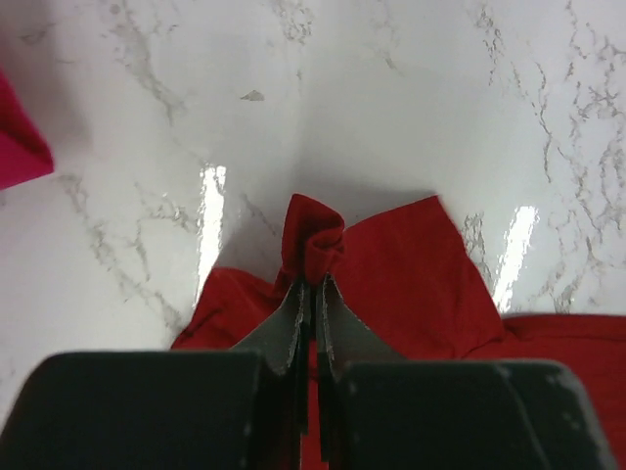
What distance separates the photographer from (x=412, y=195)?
230 millimetres

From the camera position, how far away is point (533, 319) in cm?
26.1

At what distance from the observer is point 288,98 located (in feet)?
0.68

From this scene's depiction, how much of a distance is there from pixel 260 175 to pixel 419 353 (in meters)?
0.15

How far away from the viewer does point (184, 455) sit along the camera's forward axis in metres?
0.03

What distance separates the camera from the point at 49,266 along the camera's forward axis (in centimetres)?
22.4

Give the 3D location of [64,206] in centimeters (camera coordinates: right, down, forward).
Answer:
(-14.3, -1.7, 21.4)

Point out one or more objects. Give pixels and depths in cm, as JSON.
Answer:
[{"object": "magenta t-shirt", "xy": [21, 146], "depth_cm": 16.6}]

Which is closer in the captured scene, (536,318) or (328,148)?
(328,148)

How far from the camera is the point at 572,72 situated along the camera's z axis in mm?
217

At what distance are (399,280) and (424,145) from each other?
8.3cm

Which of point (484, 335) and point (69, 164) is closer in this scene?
point (69, 164)

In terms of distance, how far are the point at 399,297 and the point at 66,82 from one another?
22.1cm

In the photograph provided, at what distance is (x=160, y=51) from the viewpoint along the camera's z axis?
0.20 m

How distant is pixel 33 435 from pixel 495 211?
248mm

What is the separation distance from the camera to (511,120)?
22.2 cm

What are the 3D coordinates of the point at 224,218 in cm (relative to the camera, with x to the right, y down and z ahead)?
(-5.5, -1.0, 22.4)

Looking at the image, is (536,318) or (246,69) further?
(536,318)
